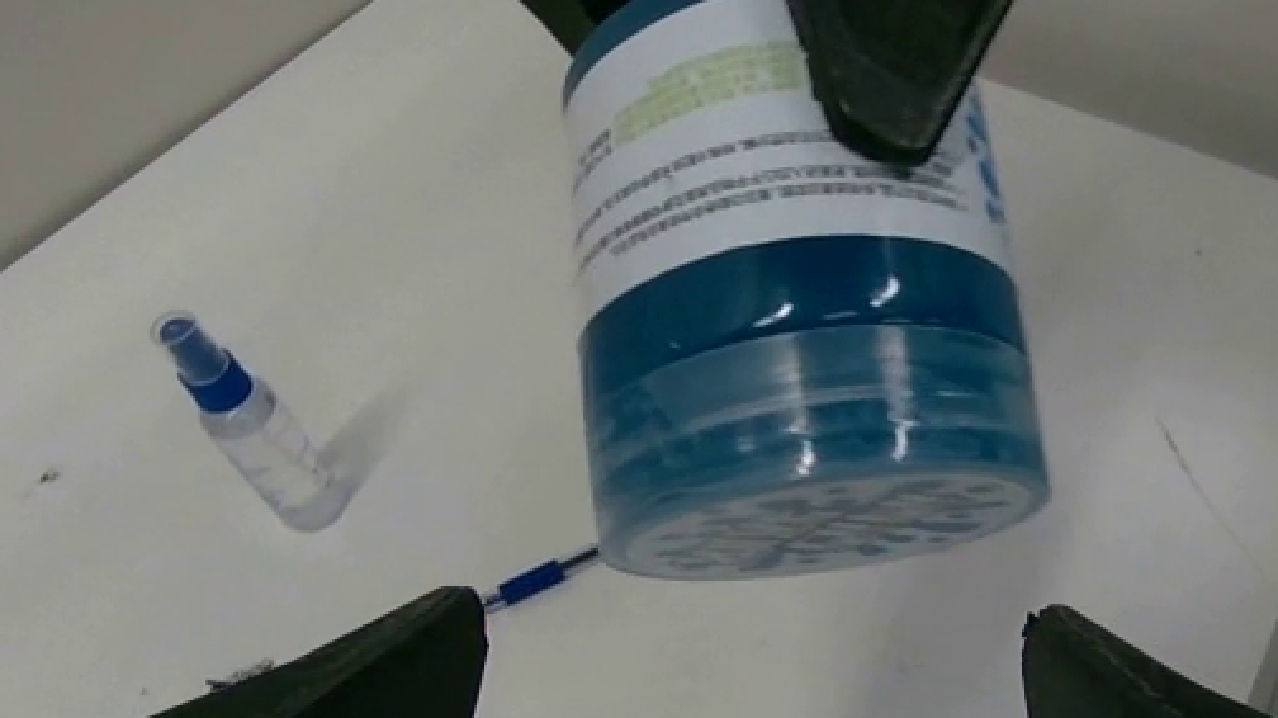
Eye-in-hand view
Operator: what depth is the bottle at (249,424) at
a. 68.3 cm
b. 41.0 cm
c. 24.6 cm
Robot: b. 41.0 cm
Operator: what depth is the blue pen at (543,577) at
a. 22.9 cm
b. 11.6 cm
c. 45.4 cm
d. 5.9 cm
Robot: c. 45.4 cm
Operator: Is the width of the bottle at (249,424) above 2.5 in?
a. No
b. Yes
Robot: a. No
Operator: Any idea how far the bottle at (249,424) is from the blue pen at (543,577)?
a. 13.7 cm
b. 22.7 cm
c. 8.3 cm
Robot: a. 13.7 cm
